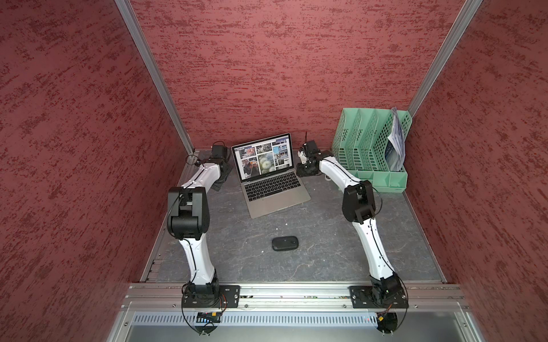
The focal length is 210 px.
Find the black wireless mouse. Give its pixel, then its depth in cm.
(282, 242), 86.8 cm
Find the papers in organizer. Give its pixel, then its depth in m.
(395, 150), 0.962 m
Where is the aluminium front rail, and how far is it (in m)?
(276, 297), 0.771 m
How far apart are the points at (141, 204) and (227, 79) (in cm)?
63.9
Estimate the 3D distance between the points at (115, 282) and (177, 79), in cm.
83.1
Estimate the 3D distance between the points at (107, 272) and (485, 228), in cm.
124.6
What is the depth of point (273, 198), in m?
1.021
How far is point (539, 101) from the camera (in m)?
0.540
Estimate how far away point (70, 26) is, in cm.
54.5
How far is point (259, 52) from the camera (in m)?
0.840
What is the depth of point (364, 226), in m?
0.674
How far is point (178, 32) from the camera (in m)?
0.789
